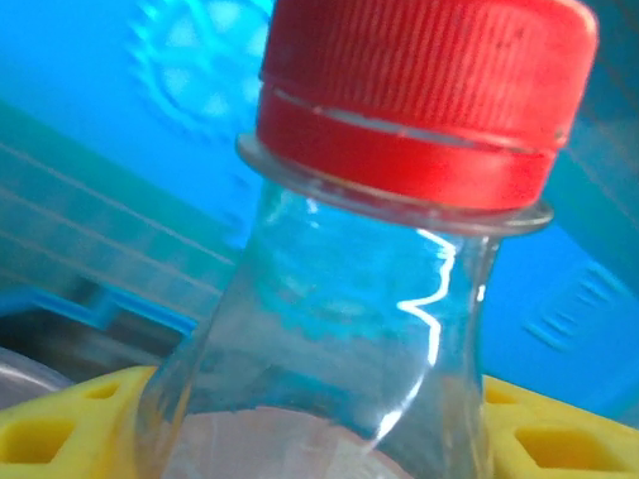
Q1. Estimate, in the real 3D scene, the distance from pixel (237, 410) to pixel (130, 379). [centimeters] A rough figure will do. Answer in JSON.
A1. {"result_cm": 2}

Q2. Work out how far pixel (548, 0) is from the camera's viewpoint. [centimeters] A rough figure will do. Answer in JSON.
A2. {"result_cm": 6}

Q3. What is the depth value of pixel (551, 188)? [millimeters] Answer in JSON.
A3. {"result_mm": 517}

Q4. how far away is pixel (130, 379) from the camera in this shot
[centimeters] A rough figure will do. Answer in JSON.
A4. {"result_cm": 8}

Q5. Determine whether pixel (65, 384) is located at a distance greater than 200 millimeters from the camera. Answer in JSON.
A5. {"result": true}

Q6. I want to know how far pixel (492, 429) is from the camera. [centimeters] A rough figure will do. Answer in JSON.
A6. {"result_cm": 7}

